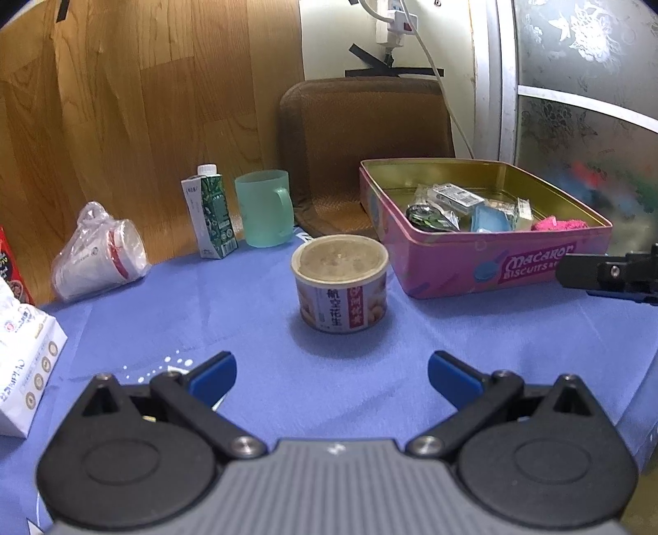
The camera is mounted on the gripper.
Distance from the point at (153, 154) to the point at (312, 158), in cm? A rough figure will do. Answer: Around 26 cm.
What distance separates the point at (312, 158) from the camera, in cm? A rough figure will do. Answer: 47 cm, roughly.
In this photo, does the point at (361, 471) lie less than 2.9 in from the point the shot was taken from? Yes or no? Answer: Yes.
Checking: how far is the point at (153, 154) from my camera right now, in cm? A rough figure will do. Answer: Somewhere near 39 cm.
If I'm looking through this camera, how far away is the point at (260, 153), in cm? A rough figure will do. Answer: 46 cm from the camera.
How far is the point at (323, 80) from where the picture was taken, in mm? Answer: 433 mm from the camera.
